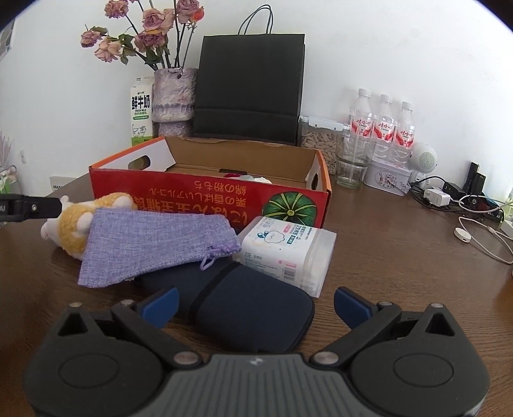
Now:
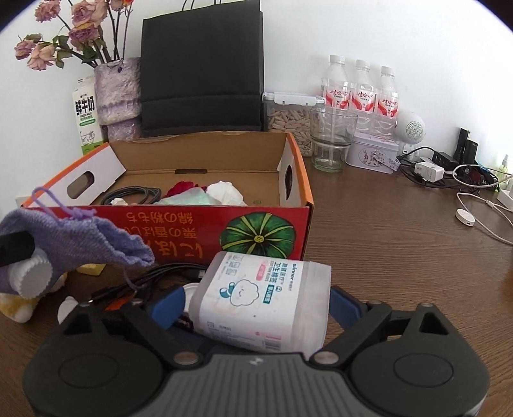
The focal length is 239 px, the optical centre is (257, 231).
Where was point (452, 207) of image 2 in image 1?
[452, 226]
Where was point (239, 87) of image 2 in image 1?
[281, 108]
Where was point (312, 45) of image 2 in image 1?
[344, 78]
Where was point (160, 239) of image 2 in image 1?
[216, 205]
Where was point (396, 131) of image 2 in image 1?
[411, 160]
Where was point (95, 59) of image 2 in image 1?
[156, 63]
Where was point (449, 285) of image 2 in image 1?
[437, 276]
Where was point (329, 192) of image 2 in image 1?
[345, 201]
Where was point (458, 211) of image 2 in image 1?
[457, 229]
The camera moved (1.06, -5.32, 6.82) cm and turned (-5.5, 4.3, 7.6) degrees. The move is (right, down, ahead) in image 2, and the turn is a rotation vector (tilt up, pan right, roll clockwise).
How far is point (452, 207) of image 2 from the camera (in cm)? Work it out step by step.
Same point in image 1: (452, 226)
Lens distortion: too large to triangulate
Depth ~ 32.5 cm
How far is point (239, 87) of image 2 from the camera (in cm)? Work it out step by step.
Same point in image 1: (281, 108)
Lens distortion: too large to triangulate
Depth ~ 38.3 cm
